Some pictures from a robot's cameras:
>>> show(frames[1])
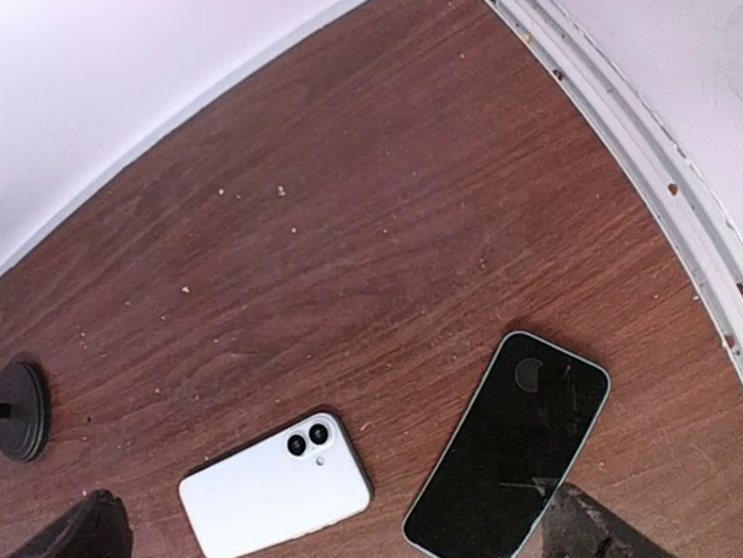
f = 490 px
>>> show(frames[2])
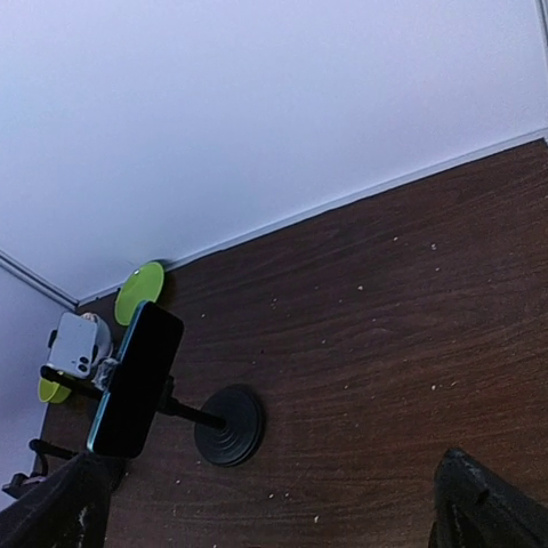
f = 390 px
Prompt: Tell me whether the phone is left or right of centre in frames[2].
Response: left

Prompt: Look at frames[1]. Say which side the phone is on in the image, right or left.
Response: right

